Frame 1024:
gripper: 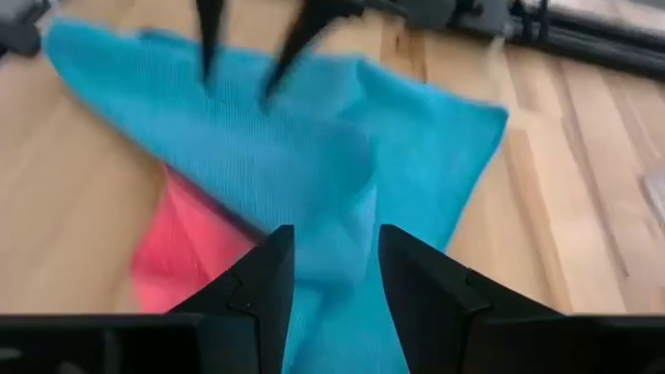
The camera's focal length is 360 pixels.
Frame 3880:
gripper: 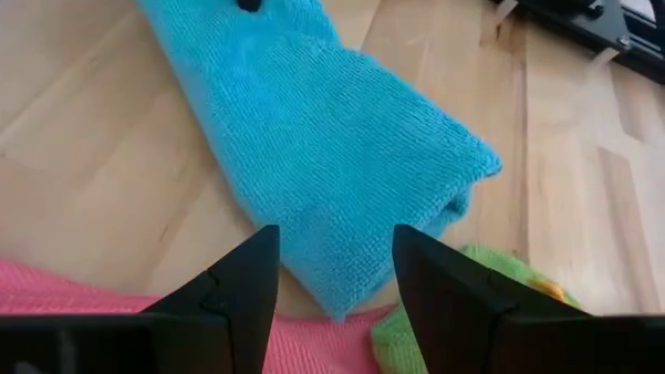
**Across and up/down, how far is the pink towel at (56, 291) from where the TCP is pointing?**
104 millimeters to the left; 31 millimeters down

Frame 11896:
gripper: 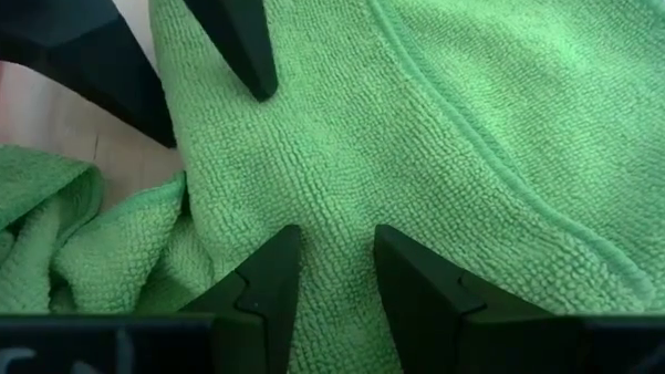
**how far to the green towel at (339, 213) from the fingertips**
~8 millimeters

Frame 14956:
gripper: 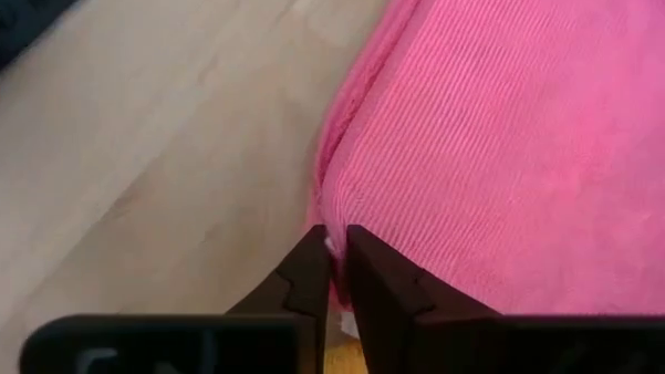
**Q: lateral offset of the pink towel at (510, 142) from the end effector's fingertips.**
64 millimeters to the right

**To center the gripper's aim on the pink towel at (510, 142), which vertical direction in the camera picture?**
up

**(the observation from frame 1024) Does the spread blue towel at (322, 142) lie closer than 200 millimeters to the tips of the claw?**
yes

